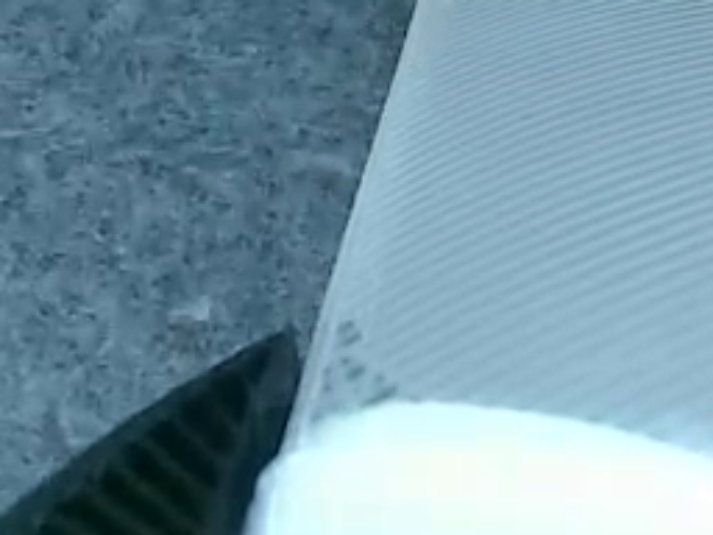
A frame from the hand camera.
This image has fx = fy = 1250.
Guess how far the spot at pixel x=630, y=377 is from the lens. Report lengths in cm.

24.0

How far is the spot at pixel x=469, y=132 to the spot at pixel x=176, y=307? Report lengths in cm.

7.5

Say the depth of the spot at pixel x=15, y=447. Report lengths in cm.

27.6

